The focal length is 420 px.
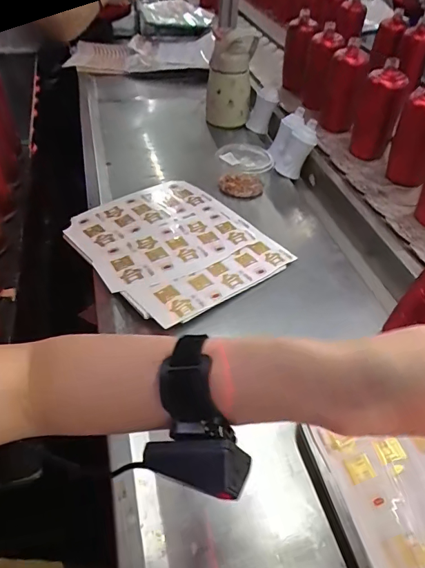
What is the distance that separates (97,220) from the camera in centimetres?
70.4

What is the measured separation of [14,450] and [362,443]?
1.603 feet

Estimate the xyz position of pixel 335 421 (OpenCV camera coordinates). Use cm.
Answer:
(7.4, 8.3, 25.4)

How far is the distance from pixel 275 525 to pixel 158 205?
20.45 inches

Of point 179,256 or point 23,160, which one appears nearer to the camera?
point 179,256

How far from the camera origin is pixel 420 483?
44.4 cm

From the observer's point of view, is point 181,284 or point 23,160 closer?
point 181,284

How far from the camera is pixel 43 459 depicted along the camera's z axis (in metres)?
0.63

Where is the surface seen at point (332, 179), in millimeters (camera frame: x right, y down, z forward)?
(257, -225, 907)

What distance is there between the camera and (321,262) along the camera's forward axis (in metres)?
0.75

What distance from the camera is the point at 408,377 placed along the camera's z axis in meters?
0.23

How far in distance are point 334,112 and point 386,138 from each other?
6.90 inches

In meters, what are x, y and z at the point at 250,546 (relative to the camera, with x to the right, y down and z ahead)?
(0.035, 0.243, 0.391)

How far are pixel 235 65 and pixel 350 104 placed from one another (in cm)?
29.4

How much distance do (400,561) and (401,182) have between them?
0.70m

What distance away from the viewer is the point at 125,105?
1.11 m

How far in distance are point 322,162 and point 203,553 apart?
778 mm

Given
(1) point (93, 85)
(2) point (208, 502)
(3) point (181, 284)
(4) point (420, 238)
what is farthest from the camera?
(1) point (93, 85)

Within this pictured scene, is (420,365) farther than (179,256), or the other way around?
(179,256)

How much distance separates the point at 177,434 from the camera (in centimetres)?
28.1

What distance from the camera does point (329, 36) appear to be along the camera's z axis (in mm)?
1093

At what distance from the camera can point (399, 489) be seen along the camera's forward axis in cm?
43.2

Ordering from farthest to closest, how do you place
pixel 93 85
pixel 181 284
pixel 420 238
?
pixel 93 85, pixel 420 238, pixel 181 284
